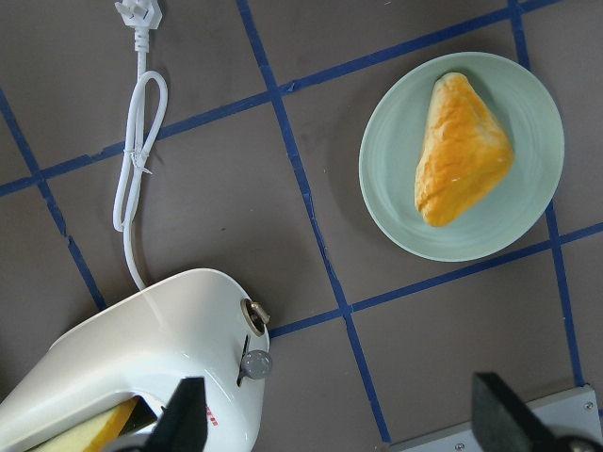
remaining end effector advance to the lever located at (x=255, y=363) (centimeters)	17.4
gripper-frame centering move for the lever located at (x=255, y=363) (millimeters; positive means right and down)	-50, 69
